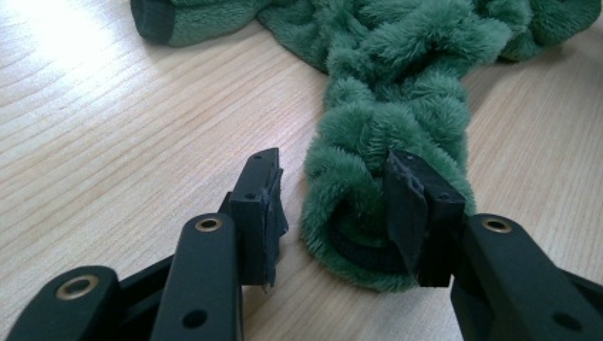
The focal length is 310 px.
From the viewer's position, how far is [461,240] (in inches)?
2.71

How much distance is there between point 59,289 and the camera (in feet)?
0.18

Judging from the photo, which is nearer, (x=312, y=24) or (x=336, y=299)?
(x=336, y=299)

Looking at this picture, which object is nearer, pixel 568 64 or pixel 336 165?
pixel 336 165

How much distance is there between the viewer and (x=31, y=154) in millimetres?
105

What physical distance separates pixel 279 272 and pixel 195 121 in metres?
0.07

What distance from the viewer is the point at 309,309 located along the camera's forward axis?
95mm

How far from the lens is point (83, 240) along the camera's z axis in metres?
0.09

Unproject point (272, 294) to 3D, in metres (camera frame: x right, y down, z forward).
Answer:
(-0.009, 0.038, 0.095)

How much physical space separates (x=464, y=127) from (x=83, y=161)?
0.13 m

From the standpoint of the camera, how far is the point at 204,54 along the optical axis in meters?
0.14

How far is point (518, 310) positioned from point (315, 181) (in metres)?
0.06

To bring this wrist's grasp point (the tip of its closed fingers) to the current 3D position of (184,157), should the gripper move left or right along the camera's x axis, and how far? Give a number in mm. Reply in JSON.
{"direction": "left", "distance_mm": 53}

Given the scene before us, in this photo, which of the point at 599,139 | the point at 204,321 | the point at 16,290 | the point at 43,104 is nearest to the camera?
the point at 204,321

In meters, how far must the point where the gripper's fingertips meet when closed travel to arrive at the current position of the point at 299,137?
0.03

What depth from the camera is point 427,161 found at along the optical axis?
9.6 centimetres

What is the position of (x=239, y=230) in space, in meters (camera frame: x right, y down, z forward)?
(-0.015, 0.014, 0.072)

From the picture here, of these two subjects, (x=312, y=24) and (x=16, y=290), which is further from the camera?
(x=312, y=24)

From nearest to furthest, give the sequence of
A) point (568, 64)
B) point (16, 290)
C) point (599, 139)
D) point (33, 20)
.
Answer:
point (16, 290)
point (33, 20)
point (599, 139)
point (568, 64)

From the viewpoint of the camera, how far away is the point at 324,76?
0.15 m

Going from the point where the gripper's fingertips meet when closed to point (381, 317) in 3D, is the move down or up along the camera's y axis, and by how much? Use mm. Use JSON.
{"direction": "down", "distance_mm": 39}

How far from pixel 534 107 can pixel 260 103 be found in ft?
0.48

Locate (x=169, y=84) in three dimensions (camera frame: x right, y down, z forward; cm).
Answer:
(-5.6, -3.7, 13.1)

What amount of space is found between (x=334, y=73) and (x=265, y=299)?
0.303ft

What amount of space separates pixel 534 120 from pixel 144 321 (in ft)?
0.62

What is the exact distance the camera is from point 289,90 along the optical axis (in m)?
0.14

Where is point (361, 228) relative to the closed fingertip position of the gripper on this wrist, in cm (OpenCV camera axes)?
(0.9, 1.0, -1.8)
